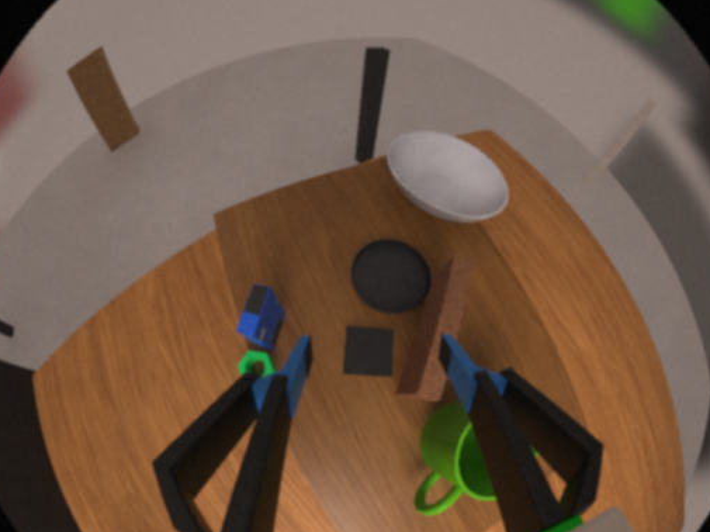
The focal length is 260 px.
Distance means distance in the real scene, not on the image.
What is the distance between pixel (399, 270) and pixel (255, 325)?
17.0 cm
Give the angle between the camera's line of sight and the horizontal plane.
62 degrees
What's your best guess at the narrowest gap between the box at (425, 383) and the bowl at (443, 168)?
6.8 cm
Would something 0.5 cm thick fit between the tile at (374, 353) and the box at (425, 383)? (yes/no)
Yes
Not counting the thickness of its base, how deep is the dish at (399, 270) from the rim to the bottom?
1.0 cm
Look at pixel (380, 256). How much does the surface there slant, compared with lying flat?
0 degrees
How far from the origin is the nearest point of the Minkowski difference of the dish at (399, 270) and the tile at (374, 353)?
1.5 cm
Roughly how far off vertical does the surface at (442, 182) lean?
89 degrees
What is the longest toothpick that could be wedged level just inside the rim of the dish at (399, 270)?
8.7 cm
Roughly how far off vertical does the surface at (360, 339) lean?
90 degrees
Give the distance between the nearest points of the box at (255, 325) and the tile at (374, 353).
6.4 cm
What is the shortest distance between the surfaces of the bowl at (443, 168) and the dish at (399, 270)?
4.7 cm
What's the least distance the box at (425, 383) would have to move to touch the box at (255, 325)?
12.8 cm
